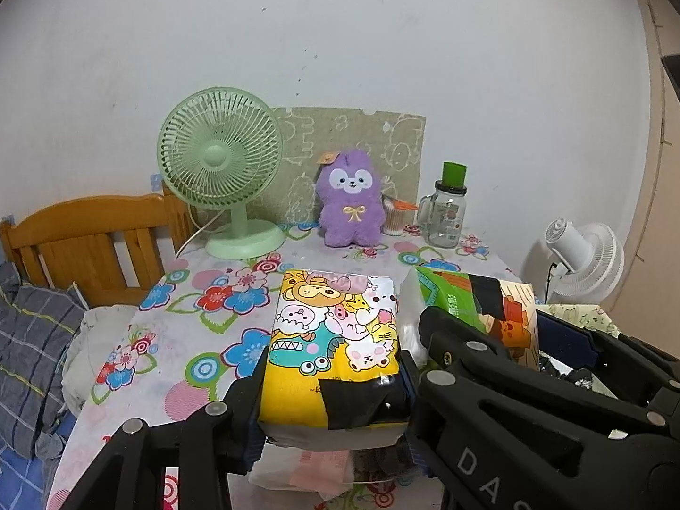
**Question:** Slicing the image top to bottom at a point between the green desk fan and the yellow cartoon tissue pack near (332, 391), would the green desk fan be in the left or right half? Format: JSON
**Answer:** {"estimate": "left"}

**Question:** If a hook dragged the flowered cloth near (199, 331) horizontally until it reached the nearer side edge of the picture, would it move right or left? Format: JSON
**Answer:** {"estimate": "left"}

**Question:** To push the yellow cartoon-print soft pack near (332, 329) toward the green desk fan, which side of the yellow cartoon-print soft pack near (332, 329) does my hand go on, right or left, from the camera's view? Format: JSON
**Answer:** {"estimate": "right"}

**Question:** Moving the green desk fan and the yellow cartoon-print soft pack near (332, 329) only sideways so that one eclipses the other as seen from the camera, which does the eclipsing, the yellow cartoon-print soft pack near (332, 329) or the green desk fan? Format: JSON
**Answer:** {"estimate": "the yellow cartoon-print soft pack"}

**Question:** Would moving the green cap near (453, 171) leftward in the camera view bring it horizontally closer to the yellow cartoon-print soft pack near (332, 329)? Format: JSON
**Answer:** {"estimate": "yes"}

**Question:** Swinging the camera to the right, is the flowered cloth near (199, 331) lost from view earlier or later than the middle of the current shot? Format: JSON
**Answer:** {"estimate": "earlier"}

